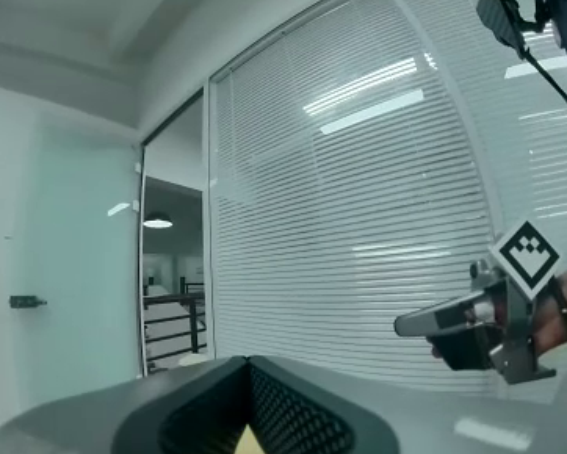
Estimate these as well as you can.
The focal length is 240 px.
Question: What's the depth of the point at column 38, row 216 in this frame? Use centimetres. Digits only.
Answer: 103.7

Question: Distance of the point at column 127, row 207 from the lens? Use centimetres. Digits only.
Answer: 160.5

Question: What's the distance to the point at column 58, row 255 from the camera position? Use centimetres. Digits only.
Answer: 112.1

